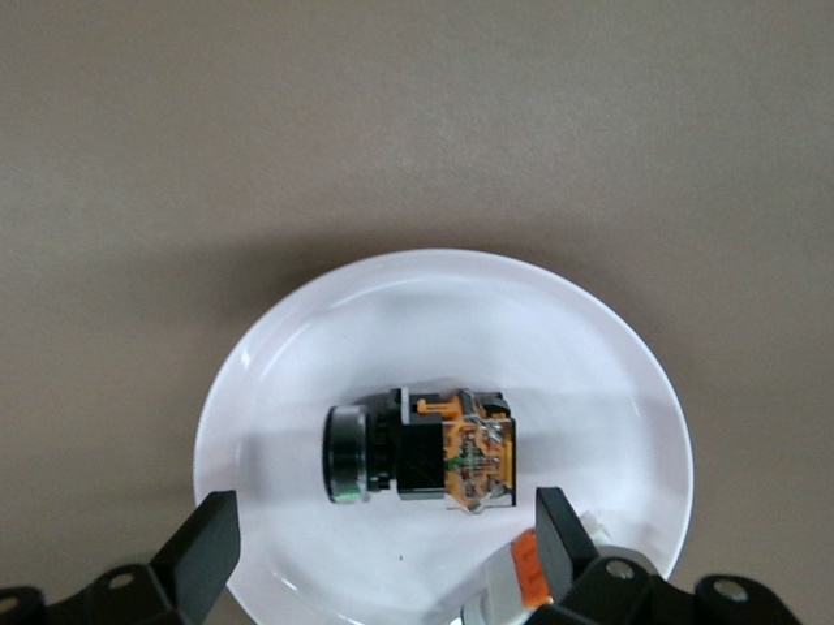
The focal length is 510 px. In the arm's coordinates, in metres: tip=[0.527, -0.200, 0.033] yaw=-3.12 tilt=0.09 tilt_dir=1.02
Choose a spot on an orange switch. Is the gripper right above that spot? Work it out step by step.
Orange switch: at (418, 449)
Spot straight below the gripper: (390, 477)
Gap right in the picture ~ 0.010 m
Gap up in the picture ~ 0.010 m
Picture right, in the arm's axes = (cos(yaw), sin(yaw)) = (cos(-3.12), sin(-3.12)) = (-1.000, -0.022)
Picture up, in the arm's axes = (-sin(yaw), cos(yaw)) = (0.022, -1.000)
Move = gap right * picture right + gap up * picture up = 0.010 * (-1.000, -0.022) + 0.010 * (0.022, -1.000) = (-0.010, -0.010) m
New position = tip + move = (0.527, -0.200) + (-0.010, -0.010) = (0.517, -0.210) m
Length of the move = sqrt((-0.010)**2 + (-0.010)**2) = 0.014 m
Lined up (within 0.02 m)? 0.014 < 0.02, so yes
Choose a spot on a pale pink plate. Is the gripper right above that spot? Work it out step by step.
Pale pink plate: at (521, 313)
Spot straight below the gripper: (390, 477)
Gap right in the picture ~ 0.048 m
Gap up in the picture ~ 0.053 m
Picture right, in the arm's axes = (cos(yaw), sin(yaw)) = (cos(-3.12), sin(-3.12)) = (-1.000, -0.022)
Picture up, in the arm's axes = (-sin(yaw), cos(yaw)) = (0.022, -1.000)
Move = gap right * picture right + gap up * picture up = 0.048 * (-1.000, -0.022) + 0.053 * (0.022, -1.000) = (-0.047, -0.054) m
New position = tip + move = (0.527, -0.200) + (-0.047, -0.054) = (0.480, -0.254) m
Length of the move = sqrt((-0.047)**2 + (-0.054)**2) = 0.072 m
Lined up (within 0.02 m)? 0.072 >= 0.02, so no
